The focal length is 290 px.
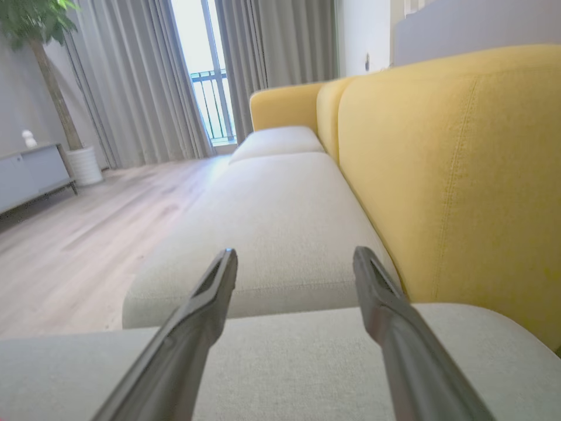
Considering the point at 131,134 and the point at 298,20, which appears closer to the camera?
the point at 298,20

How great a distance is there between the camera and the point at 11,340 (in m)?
0.449

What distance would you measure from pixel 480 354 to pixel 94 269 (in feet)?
5.078

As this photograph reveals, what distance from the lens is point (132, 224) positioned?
6.140 ft

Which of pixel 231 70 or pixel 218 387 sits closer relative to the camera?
pixel 218 387

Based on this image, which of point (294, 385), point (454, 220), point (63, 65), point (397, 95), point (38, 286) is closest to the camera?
point (294, 385)

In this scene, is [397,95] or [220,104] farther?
[220,104]

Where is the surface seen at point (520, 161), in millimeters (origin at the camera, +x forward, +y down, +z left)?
(373, -67, -321)

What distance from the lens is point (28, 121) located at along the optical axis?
2729 millimetres

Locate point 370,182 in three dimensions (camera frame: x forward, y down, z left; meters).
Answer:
(0.783, -0.076, -0.244)

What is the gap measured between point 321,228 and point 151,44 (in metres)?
3.539

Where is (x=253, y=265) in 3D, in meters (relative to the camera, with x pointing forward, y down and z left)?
(0.563, 0.108, 0.053)

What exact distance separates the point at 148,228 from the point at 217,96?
7.729 feet

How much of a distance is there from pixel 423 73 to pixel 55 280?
1.635 metres

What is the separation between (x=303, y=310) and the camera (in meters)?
0.505

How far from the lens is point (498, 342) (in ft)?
1.039

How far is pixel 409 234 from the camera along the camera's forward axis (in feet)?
1.694

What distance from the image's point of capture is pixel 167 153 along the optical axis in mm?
3697

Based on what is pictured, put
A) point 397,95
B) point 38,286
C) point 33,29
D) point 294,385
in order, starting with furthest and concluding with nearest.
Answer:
1. point 33,29
2. point 38,286
3. point 397,95
4. point 294,385

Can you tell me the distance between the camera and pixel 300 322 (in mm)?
389

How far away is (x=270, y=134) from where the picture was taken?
2186 mm

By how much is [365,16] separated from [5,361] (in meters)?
2.327

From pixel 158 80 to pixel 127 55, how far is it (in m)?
0.396
